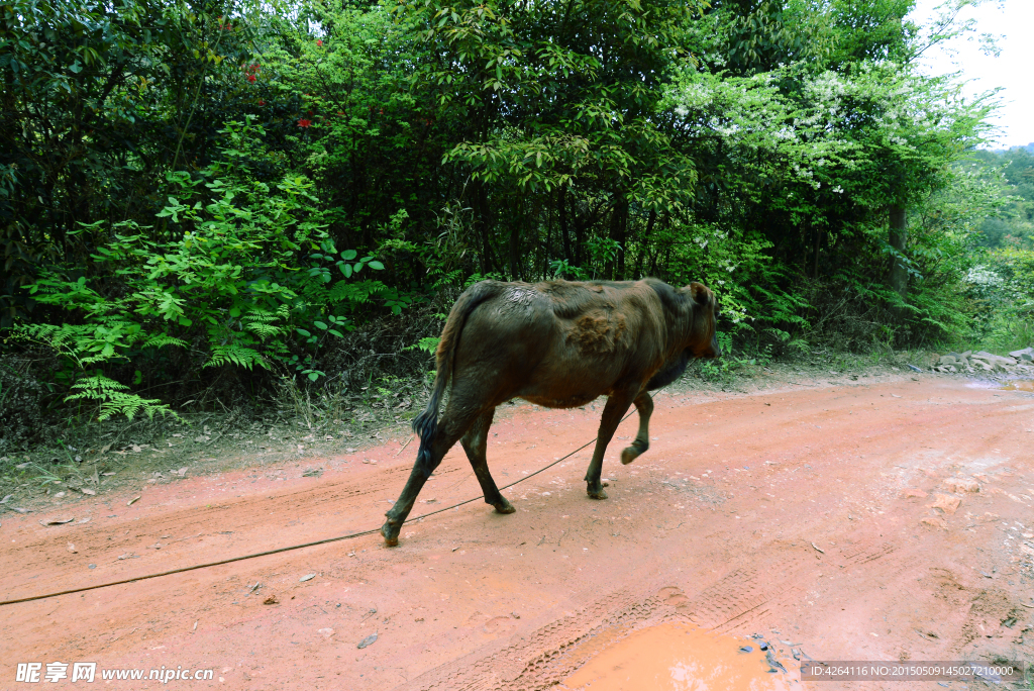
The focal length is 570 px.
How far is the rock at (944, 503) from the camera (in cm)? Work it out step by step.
Edge pixels: (934, 495), (960, 504)
True size ≈ 23.9 cm
Size in pixels = √((960 − 934)² + (504 − 495)²) = 28 px
Depth = focal length × true size ÷ size in pixels = 570 × 23.9 ÷ 28 = 486.5 cm
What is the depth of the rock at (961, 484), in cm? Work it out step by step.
Edge pixels: (943, 484), (979, 487)
True size ≈ 34.6 cm
Size in pixels = √((979 − 943)² + (487 − 484)²) = 36 px
Depth = focal length × true size ÷ size in pixels = 570 × 34.6 ÷ 36 = 547.8 cm
